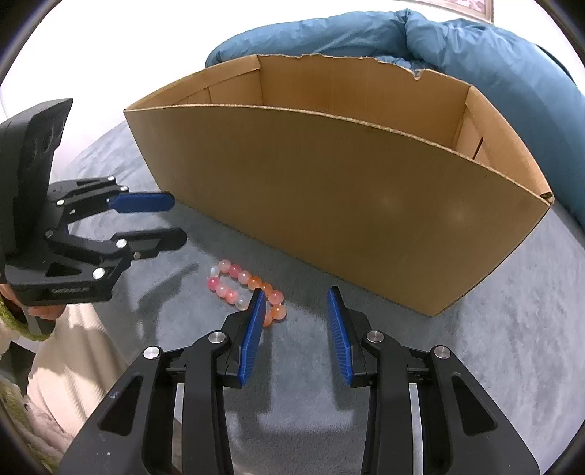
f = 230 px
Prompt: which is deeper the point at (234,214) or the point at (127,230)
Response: The point at (127,230)

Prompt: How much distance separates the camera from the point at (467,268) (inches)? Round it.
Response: 3 inches

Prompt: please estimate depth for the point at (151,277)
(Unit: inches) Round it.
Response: 6 inches

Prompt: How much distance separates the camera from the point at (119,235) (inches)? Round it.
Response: 5 inches

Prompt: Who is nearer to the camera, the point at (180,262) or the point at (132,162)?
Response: The point at (180,262)

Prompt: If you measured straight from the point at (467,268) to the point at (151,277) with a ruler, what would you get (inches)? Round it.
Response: 8 inches

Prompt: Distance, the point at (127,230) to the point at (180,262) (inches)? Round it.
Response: 4 inches

